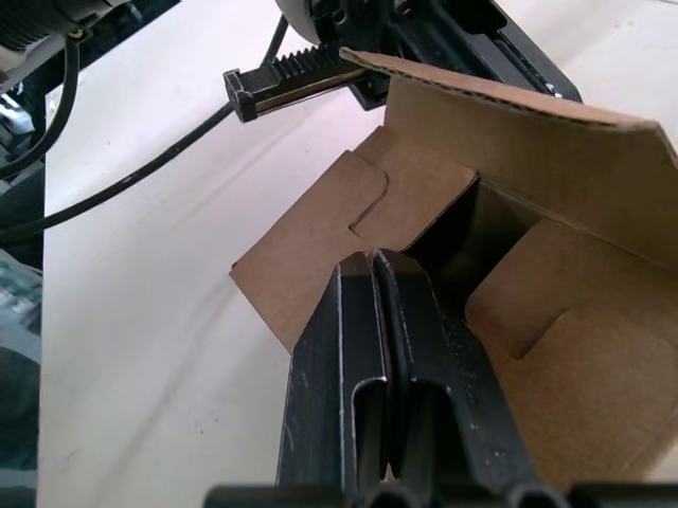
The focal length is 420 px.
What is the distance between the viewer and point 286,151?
0.253 meters

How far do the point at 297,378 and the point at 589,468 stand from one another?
0.053 meters

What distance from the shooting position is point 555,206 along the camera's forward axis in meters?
0.090

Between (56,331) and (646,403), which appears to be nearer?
(646,403)

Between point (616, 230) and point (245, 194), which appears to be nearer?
point (616, 230)

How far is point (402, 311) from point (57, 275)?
29.5 cm

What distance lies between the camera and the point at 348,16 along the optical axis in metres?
0.119

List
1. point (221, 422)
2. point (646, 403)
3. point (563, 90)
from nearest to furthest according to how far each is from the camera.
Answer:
point (646, 403), point (563, 90), point (221, 422)

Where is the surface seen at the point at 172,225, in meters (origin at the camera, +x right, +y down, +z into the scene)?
(-0.106, -0.016, 0.262)

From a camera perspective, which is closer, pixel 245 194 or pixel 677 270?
pixel 677 270

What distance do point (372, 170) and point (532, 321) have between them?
0.196 ft

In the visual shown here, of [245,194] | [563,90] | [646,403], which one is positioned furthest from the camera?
[245,194]

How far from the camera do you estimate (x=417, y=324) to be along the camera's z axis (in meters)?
0.068

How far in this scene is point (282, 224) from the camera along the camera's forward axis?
0.125m

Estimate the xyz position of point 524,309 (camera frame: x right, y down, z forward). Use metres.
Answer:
(0.038, 0.012, 0.084)

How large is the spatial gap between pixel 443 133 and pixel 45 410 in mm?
243

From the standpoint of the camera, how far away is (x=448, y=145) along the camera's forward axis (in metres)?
0.107

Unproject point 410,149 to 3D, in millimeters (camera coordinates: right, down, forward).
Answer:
(20, -29, 118)

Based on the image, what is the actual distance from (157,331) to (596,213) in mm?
205

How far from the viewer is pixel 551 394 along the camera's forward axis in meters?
0.075

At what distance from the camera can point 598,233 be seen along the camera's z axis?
8.5 centimetres

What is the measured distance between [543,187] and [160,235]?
0.233 metres

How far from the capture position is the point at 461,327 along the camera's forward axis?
73mm
